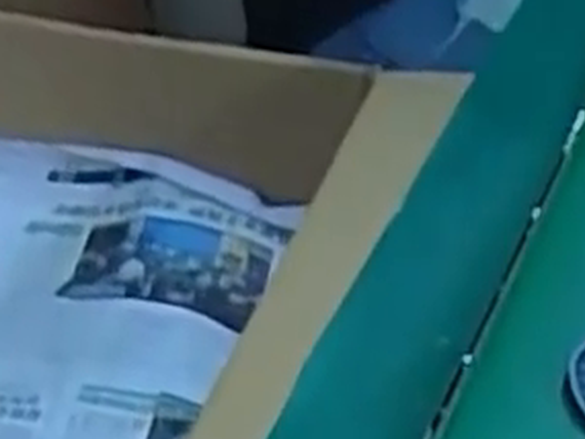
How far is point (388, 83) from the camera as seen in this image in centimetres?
82.0

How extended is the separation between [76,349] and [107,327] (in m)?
0.032

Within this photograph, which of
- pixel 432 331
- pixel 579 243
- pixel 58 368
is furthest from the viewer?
pixel 58 368

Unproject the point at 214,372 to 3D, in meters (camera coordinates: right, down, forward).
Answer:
(-0.050, 0.098, 0.829)

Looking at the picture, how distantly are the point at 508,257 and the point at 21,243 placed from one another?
554 millimetres

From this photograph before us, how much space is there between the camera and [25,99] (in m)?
1.003

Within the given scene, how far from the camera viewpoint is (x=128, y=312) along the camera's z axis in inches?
34.60

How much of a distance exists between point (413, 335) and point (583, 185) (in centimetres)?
12.2

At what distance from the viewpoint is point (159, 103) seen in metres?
0.941

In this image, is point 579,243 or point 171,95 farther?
point 171,95

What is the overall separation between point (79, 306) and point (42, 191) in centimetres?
15.5

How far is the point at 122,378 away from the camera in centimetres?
82.1

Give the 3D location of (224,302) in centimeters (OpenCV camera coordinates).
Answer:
(-4.6, 5.6, 88.1)

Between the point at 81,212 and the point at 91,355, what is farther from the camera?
the point at 81,212

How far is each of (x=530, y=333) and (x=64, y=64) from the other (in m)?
0.584

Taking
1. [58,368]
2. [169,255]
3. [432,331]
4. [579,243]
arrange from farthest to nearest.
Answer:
[169,255], [58,368], [579,243], [432,331]

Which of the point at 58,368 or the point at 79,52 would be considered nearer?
the point at 58,368

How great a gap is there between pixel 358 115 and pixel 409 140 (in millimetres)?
39

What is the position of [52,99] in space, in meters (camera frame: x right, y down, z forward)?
(-0.179, -0.089, 0.992)

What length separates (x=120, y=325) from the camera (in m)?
0.870

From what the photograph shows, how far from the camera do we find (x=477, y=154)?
51.6cm

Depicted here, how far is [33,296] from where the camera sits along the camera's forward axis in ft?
2.987

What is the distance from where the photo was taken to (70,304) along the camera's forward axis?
89.1cm
